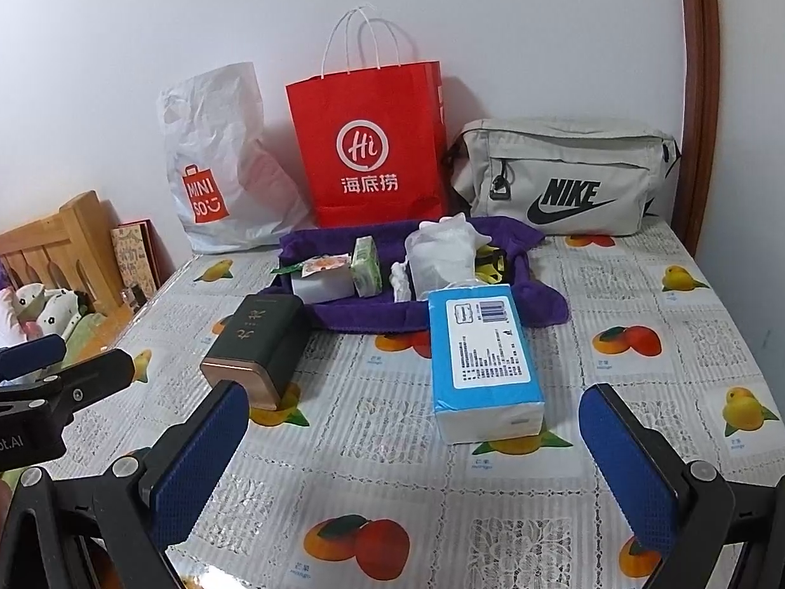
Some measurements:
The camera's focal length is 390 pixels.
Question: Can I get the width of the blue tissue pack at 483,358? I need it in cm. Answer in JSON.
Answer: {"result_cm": 8.8}

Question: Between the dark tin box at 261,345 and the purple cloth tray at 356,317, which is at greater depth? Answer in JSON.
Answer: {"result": "purple cloth tray"}

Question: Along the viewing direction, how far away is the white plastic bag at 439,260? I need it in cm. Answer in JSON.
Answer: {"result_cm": 47.2}

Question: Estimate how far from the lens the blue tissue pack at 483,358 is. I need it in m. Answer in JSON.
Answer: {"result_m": 0.329}

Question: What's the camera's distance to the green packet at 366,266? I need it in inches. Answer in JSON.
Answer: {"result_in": 19.2}

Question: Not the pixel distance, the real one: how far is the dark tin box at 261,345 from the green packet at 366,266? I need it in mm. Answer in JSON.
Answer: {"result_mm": 174}

